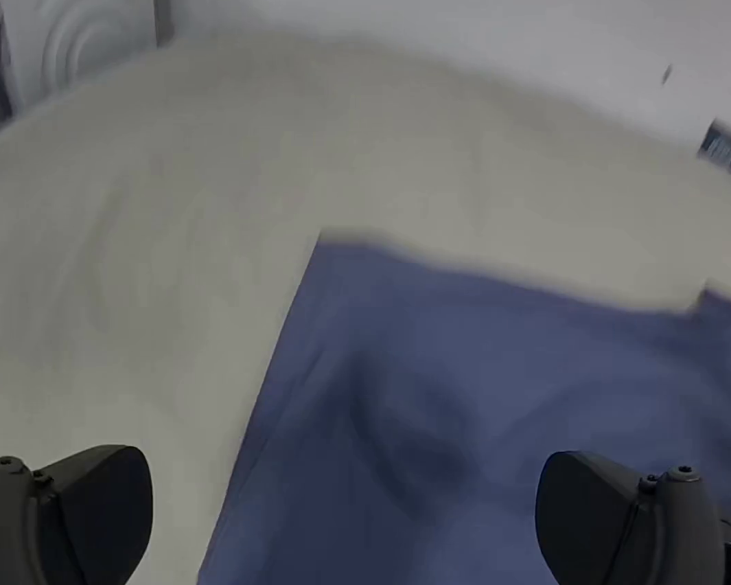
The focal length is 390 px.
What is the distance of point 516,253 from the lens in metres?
0.403

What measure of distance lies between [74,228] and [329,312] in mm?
295

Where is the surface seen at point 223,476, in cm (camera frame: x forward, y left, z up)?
(22.4, 8.9, -12.0)

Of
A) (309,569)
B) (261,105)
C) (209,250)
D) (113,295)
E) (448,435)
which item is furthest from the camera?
(261,105)

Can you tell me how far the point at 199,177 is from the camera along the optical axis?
419 millimetres

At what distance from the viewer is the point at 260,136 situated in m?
0.494

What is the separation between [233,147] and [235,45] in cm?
57.4

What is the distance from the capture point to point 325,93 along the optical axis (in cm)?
62.9

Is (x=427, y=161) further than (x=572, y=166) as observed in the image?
No

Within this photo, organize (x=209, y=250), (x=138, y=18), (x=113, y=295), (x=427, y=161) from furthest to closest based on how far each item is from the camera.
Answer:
(x=138, y=18) > (x=427, y=161) > (x=209, y=250) > (x=113, y=295)

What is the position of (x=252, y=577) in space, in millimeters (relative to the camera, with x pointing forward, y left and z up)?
(185, 64, -169)

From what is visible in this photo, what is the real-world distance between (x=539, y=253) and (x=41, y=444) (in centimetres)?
49.7

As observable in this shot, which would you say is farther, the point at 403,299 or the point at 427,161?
the point at 427,161

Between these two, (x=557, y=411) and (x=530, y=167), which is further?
(x=530, y=167)

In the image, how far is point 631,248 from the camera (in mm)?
452

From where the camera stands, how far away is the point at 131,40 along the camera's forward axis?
2.841 ft

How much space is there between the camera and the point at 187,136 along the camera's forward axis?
0.477m

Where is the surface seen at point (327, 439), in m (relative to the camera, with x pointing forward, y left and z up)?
(0.252, 0.025, -0.099)

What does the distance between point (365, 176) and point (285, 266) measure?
0.175 meters

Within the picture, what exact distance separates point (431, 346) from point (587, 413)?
0.483 feet

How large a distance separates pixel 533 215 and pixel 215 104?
20.14 inches

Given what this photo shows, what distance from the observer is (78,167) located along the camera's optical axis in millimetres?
411

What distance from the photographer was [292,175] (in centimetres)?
44.0
